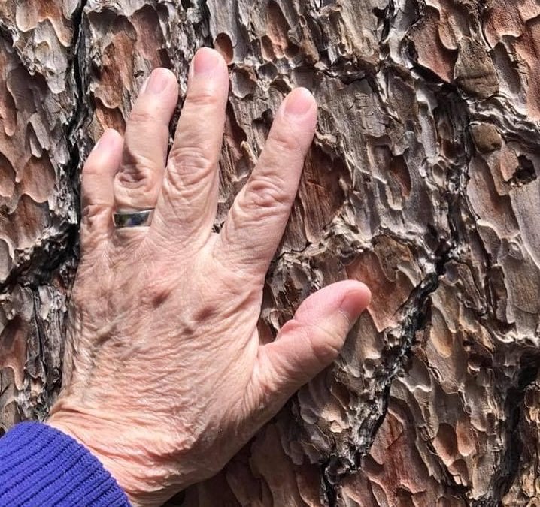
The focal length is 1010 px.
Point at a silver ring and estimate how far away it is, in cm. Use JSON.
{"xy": [132, 218], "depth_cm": 47.9}
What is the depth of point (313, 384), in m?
0.48
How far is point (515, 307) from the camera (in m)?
0.46
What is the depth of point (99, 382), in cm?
47.3
